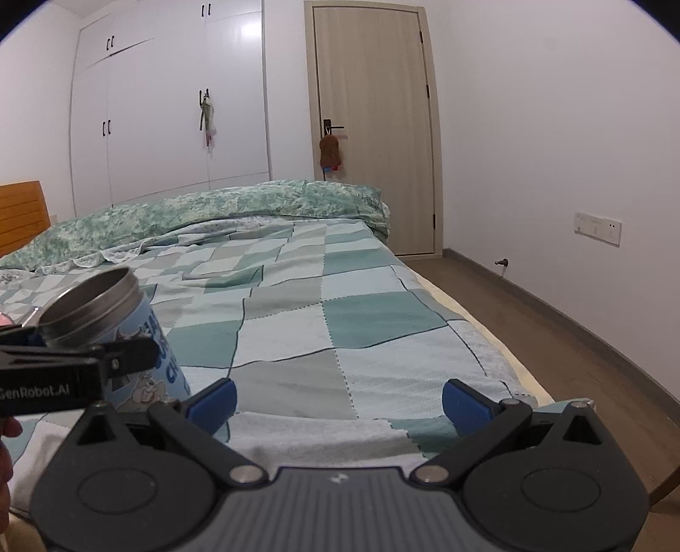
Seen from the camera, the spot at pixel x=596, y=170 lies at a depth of 815 mm.
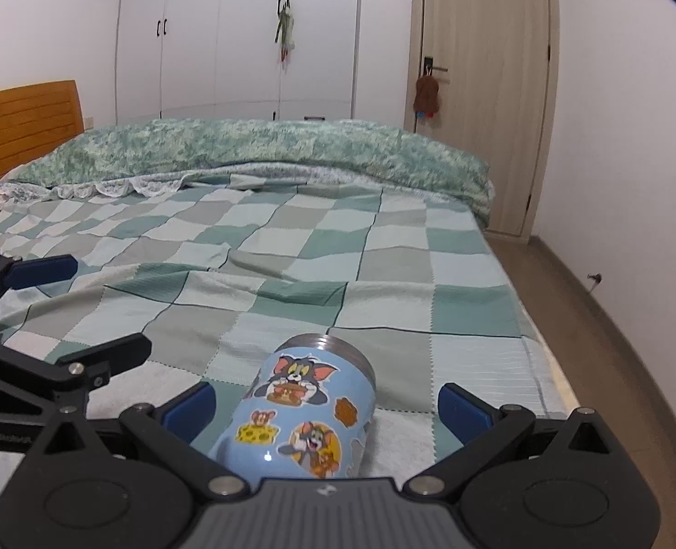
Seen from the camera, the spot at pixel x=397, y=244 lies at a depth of 506 mm.
